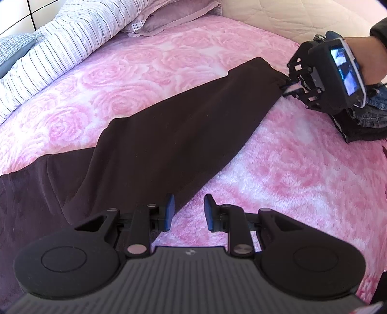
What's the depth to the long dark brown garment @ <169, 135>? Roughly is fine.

25 cm

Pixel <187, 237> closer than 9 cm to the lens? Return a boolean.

false

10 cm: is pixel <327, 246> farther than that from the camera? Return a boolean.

false

